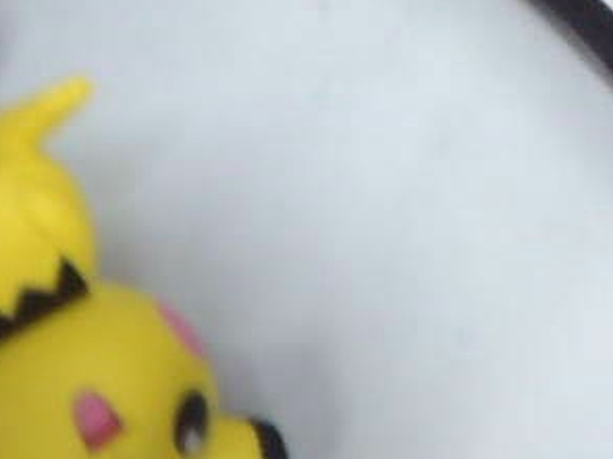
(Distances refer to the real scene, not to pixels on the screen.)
- point-to-point distance the point at x=306, y=314–the point at x=223, y=113: 0.03 metres.
- point-to-point distance the point at x=589, y=63–the point at x=393, y=34: 0.04 metres.
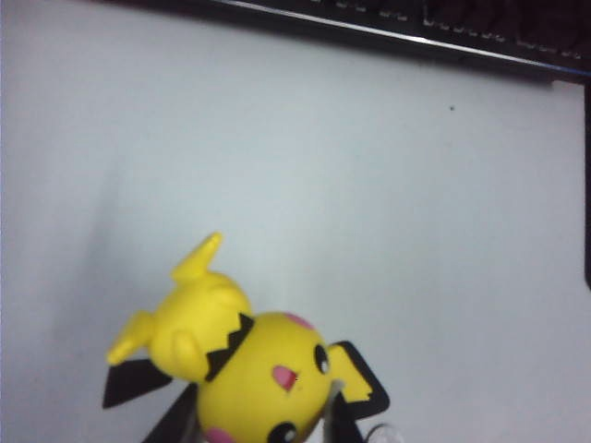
- point-to-point distance the point at x=46, y=258–the point at x=106, y=421: 0.06 metres.
- point-to-point distance the point at x=263, y=367–the point at x=420, y=120: 0.19 metres.
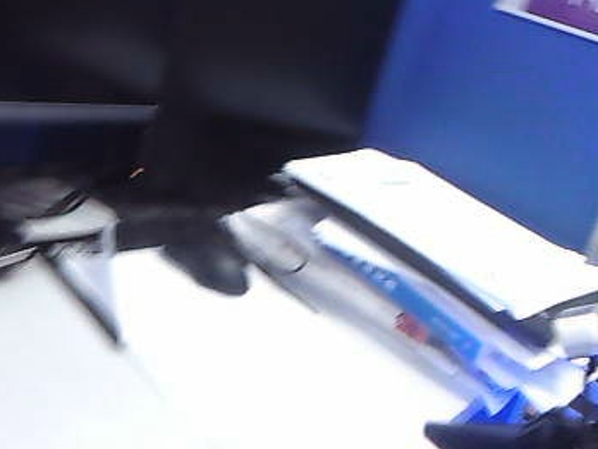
- point-to-point distance the point at x=447, y=69–the point at x=109, y=85: 0.58 metres.
- point-to-point distance the point at x=234, y=147–the point at x=207, y=382: 0.40 metres.
